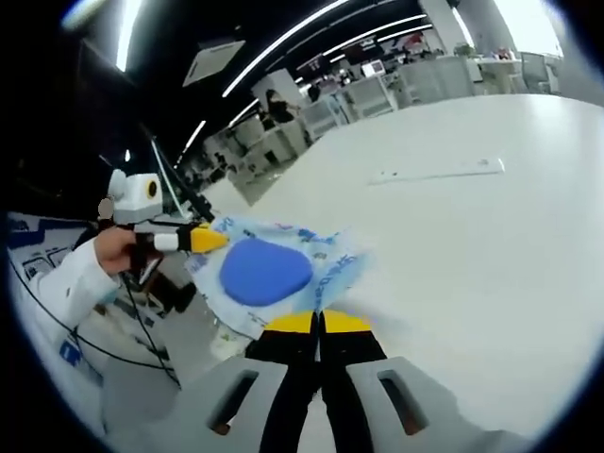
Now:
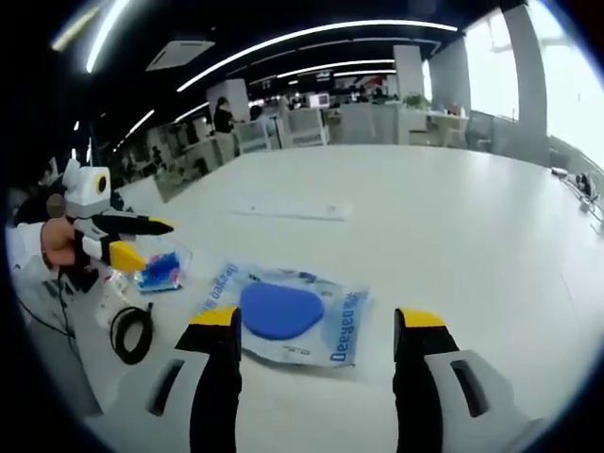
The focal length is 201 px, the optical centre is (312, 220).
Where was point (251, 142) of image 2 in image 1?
[320, 122]
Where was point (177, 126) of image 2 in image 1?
[233, 130]
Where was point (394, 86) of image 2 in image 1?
[434, 40]
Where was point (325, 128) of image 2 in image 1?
[390, 94]
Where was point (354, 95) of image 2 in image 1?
[399, 58]
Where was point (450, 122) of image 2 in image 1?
[505, 67]
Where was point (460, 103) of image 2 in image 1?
[505, 46]
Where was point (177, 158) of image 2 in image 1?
[244, 156]
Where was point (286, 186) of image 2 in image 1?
[414, 147]
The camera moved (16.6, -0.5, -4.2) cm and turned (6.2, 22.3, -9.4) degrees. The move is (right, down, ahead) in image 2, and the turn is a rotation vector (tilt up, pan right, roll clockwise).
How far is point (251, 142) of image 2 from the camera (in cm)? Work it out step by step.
Same point in image 1: (320, 122)
Lens distortion: too large to triangulate
Depth by eye ≈ 277.1 cm
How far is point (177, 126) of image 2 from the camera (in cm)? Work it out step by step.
Same point in image 1: (233, 130)
Lens distortion: too large to triangulate
Depth by eye ≈ 401.5 cm
